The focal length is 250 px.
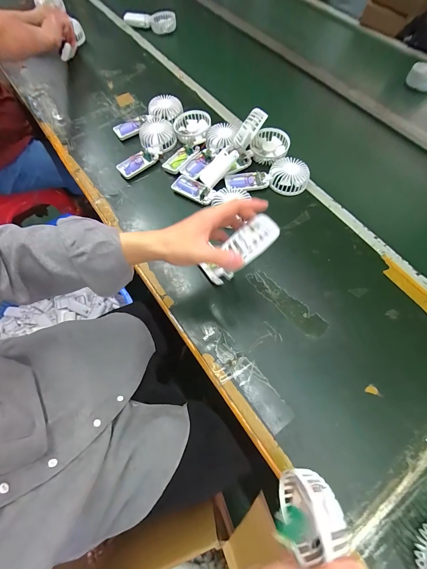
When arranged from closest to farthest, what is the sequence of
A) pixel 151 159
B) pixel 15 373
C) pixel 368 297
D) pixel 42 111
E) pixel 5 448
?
pixel 5 448, pixel 15 373, pixel 368 297, pixel 151 159, pixel 42 111

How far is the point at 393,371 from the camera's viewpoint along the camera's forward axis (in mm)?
404

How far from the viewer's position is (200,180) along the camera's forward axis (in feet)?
1.801

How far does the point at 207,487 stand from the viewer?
1.568 feet

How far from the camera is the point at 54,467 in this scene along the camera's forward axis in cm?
33.3

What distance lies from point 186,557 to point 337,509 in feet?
1.290

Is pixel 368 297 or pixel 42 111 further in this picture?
pixel 42 111

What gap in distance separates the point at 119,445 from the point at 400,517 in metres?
0.417

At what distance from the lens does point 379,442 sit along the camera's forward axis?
0.365 metres

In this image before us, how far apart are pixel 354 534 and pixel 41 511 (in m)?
0.390

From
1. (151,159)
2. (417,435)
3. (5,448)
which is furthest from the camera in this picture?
(151,159)

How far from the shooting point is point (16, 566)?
23.2 cm

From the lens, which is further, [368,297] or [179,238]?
[368,297]

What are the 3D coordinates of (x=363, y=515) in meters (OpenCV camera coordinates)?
(0.202, 0.311, 0.333)

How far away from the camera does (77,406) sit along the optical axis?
38.9 centimetres

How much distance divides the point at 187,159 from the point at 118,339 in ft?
1.433

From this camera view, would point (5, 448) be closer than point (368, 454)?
Yes

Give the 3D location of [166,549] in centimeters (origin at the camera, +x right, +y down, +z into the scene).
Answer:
(-8.9, 50.7, 47.3)

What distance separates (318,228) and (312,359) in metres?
0.267

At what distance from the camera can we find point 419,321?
1.436 ft

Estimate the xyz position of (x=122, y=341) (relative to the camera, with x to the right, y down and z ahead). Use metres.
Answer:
(-0.197, 0.124, 0.539)

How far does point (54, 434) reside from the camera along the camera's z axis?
35.7cm

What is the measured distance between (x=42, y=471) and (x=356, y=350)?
49.0 centimetres
